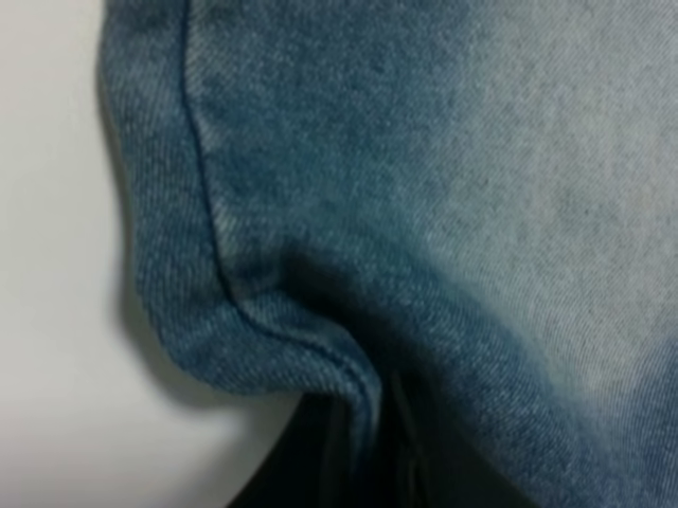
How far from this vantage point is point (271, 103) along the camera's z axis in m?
0.115

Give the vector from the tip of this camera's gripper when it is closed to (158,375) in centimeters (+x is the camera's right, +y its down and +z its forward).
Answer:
(-3.7, -0.7, 0.3)

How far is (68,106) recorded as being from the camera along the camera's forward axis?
113mm

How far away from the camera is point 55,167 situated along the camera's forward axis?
114 millimetres

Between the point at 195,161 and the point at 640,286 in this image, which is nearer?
the point at 195,161

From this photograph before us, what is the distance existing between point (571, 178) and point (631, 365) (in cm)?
4.4

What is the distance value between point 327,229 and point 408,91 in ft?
0.100

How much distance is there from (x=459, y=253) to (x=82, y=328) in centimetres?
7.2

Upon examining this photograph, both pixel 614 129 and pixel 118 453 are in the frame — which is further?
pixel 614 129

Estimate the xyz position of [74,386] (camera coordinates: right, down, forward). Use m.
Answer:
(-0.049, 0.024, 0.121)

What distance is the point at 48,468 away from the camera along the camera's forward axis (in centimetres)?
8.1

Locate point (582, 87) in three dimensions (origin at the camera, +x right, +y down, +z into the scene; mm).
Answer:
(49, -34, 131)

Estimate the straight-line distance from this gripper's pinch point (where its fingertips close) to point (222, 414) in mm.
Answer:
27

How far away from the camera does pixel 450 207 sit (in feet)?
0.404

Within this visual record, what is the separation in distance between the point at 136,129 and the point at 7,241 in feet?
0.101

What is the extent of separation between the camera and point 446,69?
0.398ft

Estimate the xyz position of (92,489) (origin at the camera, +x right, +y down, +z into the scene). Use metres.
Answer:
(-0.033, 0.031, 0.085)

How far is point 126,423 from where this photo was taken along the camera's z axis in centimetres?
9.8

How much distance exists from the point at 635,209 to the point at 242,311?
0.087 metres

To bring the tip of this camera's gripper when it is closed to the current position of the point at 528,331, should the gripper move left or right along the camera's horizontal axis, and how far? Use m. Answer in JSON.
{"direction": "right", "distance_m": 0.035}

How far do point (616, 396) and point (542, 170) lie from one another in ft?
0.171

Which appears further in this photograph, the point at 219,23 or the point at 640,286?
the point at 640,286

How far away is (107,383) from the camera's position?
122 mm

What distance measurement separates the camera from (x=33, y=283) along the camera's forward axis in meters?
0.116
